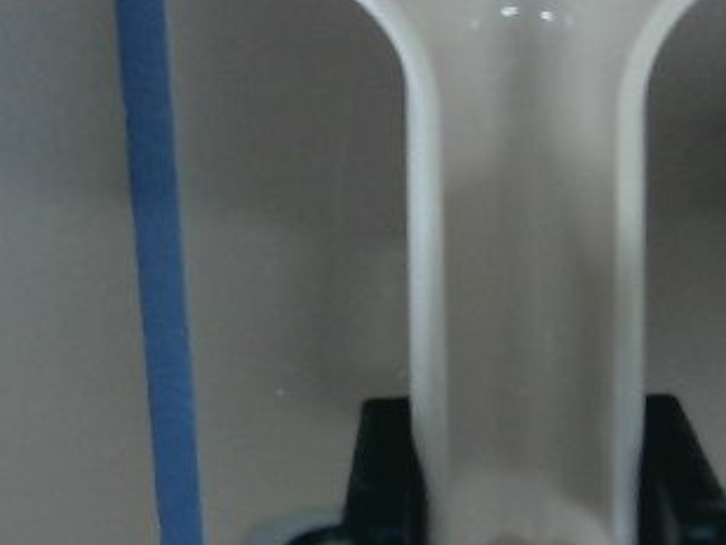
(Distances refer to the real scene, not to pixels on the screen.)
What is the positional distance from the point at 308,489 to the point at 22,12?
118 mm

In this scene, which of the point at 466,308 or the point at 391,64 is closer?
the point at 466,308

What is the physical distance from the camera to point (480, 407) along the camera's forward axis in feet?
0.499

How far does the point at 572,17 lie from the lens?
14.6 centimetres

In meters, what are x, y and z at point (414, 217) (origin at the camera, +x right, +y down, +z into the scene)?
(0.007, -0.008, 0.150)

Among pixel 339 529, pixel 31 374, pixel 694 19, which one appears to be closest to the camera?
pixel 339 529

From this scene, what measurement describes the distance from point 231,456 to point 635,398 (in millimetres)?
125

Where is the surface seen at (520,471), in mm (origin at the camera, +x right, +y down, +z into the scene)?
(22, 27, 154)

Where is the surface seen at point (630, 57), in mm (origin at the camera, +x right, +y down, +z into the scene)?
(35, -28, 142)

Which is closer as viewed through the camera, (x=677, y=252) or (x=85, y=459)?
(x=677, y=252)

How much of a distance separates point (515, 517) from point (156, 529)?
124 mm

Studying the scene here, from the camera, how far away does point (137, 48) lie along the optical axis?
0.221 meters

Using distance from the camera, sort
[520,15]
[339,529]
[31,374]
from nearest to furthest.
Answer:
[339,529] → [520,15] → [31,374]

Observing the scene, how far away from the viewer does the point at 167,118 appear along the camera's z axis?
0.225m

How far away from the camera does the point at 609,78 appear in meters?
0.144

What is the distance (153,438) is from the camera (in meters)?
0.249

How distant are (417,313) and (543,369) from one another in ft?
0.064

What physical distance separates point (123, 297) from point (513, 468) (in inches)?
4.44

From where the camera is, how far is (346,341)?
0.239 meters

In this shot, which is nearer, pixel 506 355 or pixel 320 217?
pixel 506 355

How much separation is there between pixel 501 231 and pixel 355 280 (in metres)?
0.087

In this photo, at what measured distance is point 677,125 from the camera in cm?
22.0

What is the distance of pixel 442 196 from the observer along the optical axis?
149 millimetres
